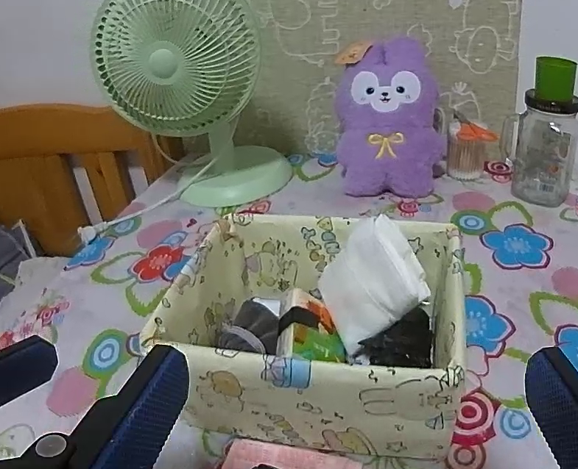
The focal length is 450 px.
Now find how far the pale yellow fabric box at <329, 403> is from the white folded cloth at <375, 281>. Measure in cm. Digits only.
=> 10.0
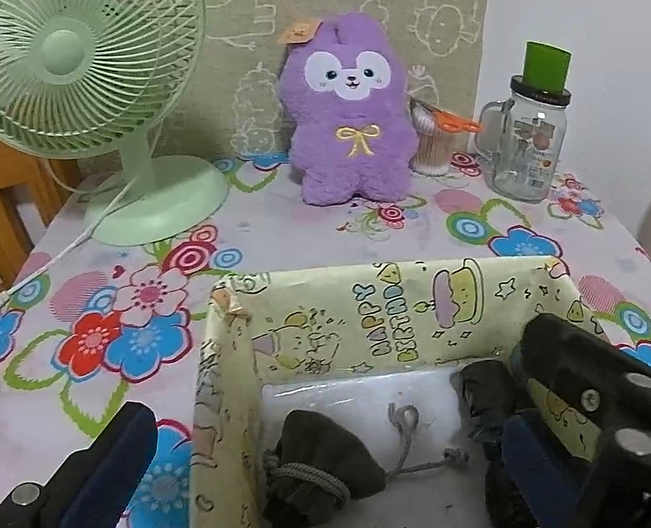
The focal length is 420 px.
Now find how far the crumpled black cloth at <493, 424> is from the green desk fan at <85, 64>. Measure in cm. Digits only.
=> 35.8
